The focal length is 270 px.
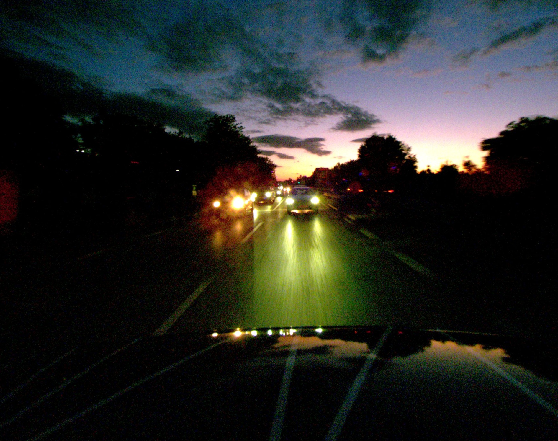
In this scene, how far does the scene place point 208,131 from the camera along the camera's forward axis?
52.9 metres

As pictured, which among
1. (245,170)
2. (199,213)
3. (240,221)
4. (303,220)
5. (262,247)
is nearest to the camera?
(262,247)

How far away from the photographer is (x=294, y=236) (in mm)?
8506

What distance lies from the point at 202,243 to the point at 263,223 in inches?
157

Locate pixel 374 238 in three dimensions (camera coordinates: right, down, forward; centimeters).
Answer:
(281, 54, 781)

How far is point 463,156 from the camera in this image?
91.4ft

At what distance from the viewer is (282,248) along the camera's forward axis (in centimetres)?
725

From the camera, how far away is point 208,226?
1230 cm

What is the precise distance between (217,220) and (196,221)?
42.5 inches

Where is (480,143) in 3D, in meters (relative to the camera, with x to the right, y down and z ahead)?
(18.15, -6.84, 22.36)

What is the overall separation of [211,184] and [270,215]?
27.0 metres

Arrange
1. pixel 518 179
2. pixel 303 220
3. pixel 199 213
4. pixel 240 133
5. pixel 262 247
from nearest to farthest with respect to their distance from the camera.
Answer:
1. pixel 262 247
2. pixel 303 220
3. pixel 199 213
4. pixel 518 179
5. pixel 240 133

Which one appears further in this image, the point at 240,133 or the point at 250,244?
the point at 240,133

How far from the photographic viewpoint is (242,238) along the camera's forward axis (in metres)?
8.92

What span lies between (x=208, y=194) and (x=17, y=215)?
2534 centimetres

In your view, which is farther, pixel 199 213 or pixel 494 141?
pixel 494 141

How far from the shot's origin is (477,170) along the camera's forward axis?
27.9m

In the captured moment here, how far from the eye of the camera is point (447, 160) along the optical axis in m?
49.1

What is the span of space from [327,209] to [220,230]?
8330mm

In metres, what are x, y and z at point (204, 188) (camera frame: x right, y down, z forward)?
(-11.85, -5.09, 43.51)

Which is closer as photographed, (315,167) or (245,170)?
(315,167)

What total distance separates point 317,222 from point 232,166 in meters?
47.5

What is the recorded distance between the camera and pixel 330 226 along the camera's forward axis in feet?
34.2
